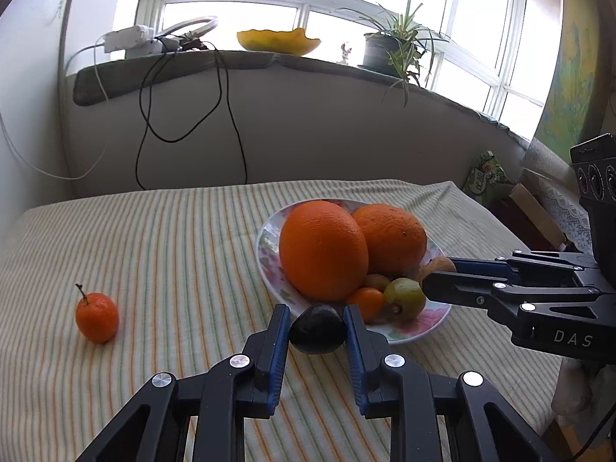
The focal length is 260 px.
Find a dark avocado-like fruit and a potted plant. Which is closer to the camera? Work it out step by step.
Dark avocado-like fruit: at (318, 329), depth ≈ 10.5 cm
Potted plant: at (386, 48), depth ≈ 46.0 cm
Depths: 10.5 < 46.0
Answer: dark avocado-like fruit
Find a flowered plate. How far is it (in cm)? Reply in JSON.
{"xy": [411, 328], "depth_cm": 17.0}
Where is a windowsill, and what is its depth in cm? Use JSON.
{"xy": [254, 62], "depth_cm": 39.6}
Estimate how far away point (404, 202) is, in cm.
37.7
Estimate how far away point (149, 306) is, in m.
0.172
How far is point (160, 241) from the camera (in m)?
0.226
